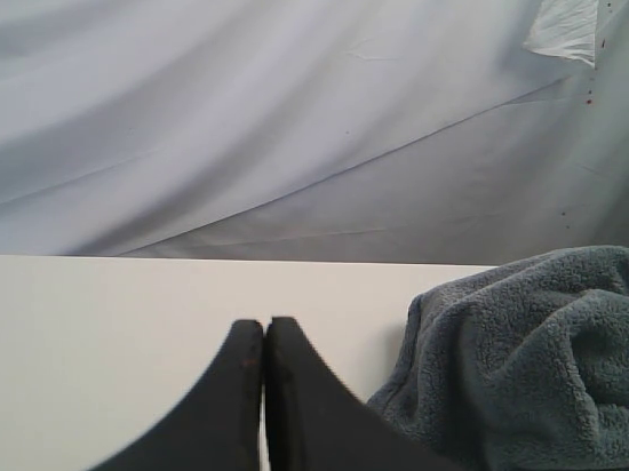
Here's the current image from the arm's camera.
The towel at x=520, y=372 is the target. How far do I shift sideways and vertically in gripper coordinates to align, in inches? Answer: Right by 3.8 in, down by 2.2 in
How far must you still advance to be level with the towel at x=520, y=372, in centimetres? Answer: 8.3 cm
